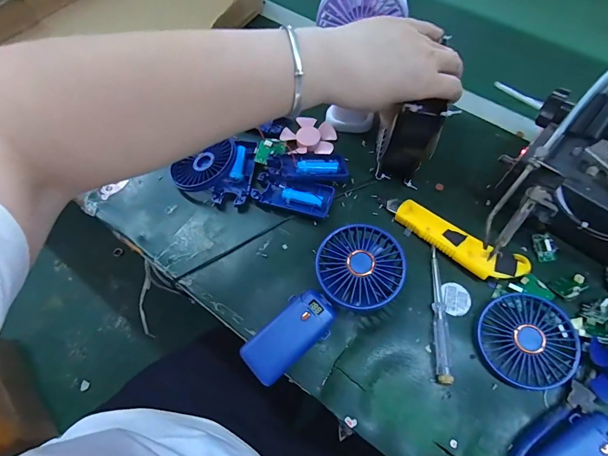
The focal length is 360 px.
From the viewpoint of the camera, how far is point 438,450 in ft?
1.022

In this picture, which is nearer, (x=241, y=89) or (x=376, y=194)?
(x=241, y=89)

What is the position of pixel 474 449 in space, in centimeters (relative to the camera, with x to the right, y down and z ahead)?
(15.0, 19.5, 31.5)

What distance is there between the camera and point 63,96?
0.199 metres

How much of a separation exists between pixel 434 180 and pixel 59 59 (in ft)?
1.257

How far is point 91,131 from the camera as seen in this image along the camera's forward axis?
0.708 ft

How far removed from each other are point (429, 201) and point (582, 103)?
18.7 cm

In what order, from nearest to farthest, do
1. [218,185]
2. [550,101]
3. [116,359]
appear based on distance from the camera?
[550,101]
[218,185]
[116,359]

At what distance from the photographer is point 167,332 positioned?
3.108 feet

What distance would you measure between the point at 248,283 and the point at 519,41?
0.725 metres

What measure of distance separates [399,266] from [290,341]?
0.127 meters

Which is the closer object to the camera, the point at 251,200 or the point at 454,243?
the point at 454,243

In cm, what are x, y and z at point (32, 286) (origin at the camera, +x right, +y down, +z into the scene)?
(-81.8, 17.5, 107.6)

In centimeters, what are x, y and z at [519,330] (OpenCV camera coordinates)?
(20.4, 9.7, 33.8)

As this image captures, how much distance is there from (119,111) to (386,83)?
20.2 centimetres

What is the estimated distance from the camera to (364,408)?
33.5cm

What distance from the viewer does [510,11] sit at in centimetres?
69.0

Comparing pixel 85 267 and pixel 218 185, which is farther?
pixel 85 267

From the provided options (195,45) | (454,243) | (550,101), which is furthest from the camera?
(454,243)

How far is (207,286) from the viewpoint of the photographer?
391mm

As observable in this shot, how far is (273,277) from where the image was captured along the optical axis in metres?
0.394

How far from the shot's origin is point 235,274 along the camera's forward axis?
1.304ft

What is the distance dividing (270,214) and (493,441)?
0.316m
